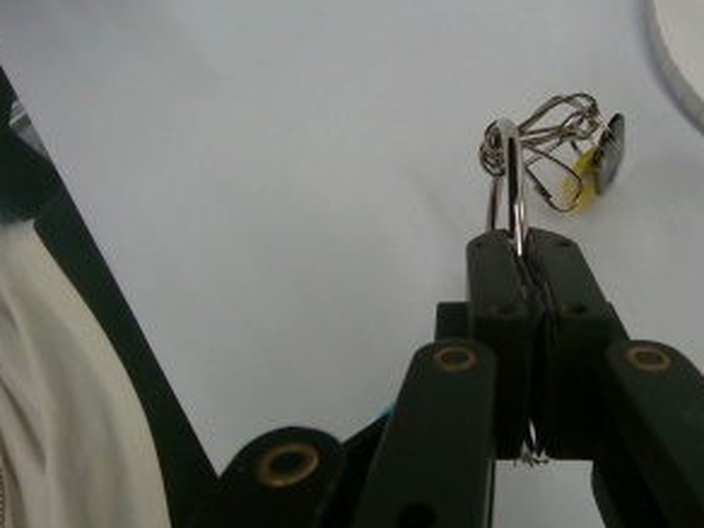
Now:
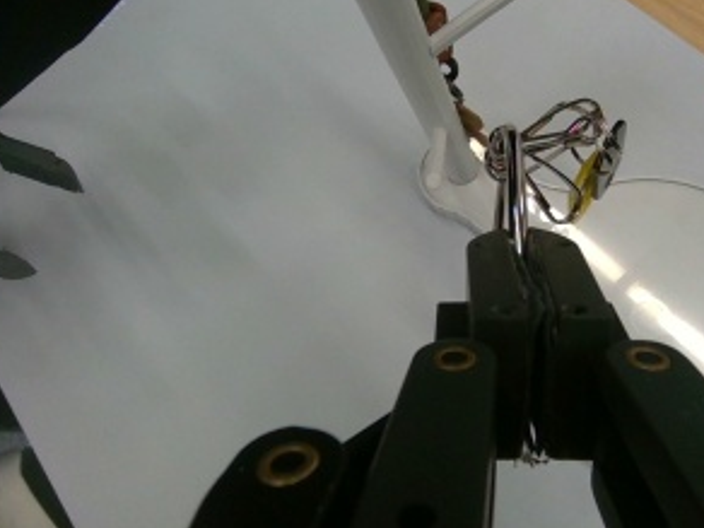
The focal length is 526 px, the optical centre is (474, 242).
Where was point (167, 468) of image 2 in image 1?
[203, 163]
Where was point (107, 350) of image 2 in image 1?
[135, 34]
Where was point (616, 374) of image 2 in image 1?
on the gripper
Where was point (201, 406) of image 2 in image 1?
[248, 94]
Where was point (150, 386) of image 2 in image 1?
[186, 73]
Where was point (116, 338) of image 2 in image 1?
[148, 20]
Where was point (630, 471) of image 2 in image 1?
on the gripper
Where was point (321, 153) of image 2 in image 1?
out of view
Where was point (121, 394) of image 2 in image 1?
[151, 81]
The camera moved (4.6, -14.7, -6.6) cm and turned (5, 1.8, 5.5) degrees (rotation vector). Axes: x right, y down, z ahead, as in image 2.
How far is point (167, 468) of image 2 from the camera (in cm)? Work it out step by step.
Same point in image 1: (203, 163)
Lens distortion: small
Without the rotation = (203, 163) rotated by (-5, -1.8, -5.5) degrees = (180, 236)
Shift in y = 236 - 468 = -232 px
Pixels from centre = 236 - 242 = -6 px
Depth = (focal length * move down - pixels from centre * move ahead) / shift = (526 * (-14.7) - (-6) * (-6.6)) / (-232) = (-7732.2 - 39.6) / (-232) = -7771.8 / (-232) = 33.5 cm
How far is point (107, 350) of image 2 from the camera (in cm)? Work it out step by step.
Same point in image 1: (135, 34)
Lens distortion: small
Without the rotation = (135, 34) rotated by (-5, -1.8, -5.5) degrees = (105, 115)
Shift in y = 115 - 350 = -235 px
Pixels from centre = 115 - 242 = -127 px
Depth = (focal length * move down - pixels from centre * move ahead) / shift = (526 * (-14.7) - (-127) * (-6.6)) / (-235) = (-7732.2 - 838.2) / (-235) = -8570.4 / (-235) = 36.5 cm
